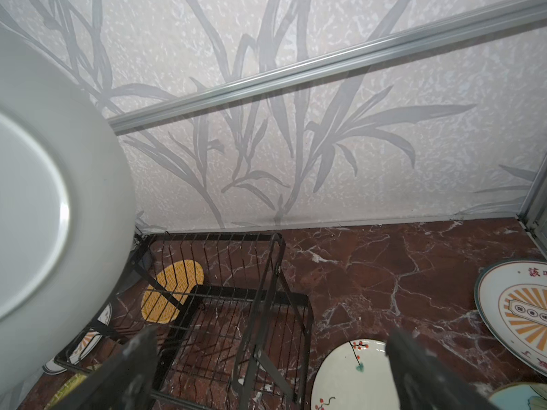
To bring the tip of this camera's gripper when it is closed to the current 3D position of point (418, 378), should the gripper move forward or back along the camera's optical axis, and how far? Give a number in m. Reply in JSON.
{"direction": "back", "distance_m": 0.020}

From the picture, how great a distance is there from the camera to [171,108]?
528 millimetres

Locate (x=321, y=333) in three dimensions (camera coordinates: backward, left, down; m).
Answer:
(-0.464, -0.097, 0.242)

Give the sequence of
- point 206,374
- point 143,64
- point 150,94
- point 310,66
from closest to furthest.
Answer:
1. point 310,66
2. point 206,374
3. point 143,64
4. point 150,94

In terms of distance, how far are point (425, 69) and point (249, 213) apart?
54.2 centimetres

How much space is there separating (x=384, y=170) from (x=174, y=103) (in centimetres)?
51.1

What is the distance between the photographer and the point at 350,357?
41.4 centimetres

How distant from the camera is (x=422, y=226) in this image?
1.878ft

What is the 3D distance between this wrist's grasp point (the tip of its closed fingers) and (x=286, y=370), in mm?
411

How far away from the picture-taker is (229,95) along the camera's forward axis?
480 millimetres

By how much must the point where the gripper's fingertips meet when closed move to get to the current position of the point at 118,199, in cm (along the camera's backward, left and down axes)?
(-6.1, 10.5, -5.5)

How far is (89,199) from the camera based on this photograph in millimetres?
137

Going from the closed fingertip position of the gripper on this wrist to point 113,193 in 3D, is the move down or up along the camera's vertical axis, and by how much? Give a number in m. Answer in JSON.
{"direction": "up", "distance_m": 0.058}

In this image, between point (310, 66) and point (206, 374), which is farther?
point (206, 374)

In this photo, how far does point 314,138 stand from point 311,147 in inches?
0.95

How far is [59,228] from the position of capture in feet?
0.414

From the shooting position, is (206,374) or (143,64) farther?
(143,64)

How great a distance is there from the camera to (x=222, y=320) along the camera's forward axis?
54.2cm

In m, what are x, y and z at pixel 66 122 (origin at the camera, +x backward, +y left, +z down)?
(-0.134, 0.122, -0.046)

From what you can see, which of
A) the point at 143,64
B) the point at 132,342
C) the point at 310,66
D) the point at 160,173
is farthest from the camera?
the point at 160,173

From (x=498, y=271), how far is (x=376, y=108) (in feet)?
1.221

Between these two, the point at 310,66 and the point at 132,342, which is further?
the point at 310,66

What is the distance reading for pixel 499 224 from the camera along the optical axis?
522mm

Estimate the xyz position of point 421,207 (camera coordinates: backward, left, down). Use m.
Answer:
(-0.601, -0.381, 0.005)

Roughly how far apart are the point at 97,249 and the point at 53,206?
0.033 metres

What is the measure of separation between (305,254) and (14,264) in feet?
1.806

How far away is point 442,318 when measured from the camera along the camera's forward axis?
427mm
